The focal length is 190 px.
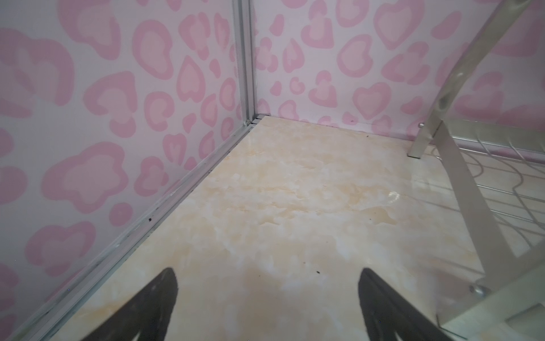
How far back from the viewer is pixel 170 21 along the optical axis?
11.50 inches

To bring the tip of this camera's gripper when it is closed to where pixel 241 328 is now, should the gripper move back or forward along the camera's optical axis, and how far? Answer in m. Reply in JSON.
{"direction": "forward", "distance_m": 0.074}

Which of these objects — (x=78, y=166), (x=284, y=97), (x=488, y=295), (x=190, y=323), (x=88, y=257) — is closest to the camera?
(x=488, y=295)

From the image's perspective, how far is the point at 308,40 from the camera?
0.407 m

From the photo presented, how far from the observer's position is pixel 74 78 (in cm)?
20.8

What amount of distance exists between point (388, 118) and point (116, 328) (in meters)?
0.505

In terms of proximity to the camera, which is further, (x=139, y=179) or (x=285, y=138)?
(x=285, y=138)

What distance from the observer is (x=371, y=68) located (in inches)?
15.23

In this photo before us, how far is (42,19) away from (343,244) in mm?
374

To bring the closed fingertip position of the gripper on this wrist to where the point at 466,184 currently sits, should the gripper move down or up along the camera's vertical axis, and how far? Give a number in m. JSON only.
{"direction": "up", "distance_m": 0.037}

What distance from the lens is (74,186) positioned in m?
0.228

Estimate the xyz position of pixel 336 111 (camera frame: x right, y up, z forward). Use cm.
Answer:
(17.2, 13.3, 45.8)

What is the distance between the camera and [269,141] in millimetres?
402

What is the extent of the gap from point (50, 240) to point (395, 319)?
1.084 ft

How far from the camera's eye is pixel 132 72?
0.259 metres

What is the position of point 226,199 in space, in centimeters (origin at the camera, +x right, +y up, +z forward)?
(-5.7, -4.1, 28.3)

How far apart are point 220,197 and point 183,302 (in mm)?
132

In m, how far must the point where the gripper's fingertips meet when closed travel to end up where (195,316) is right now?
0.128

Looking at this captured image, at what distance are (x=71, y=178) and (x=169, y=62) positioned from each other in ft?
0.669

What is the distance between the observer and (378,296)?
0.077 m

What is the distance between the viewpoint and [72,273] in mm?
244

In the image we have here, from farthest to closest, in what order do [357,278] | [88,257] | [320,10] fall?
[320,10] → [88,257] → [357,278]

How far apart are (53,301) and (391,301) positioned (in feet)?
1.111

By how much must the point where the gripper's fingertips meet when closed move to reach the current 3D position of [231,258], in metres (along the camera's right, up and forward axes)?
(-0.037, -0.042, 0.122)

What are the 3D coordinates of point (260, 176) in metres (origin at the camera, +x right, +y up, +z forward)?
(-0.008, -0.009, 0.321)

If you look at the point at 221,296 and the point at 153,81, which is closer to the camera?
the point at 221,296

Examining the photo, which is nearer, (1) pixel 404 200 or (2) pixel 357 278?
(2) pixel 357 278
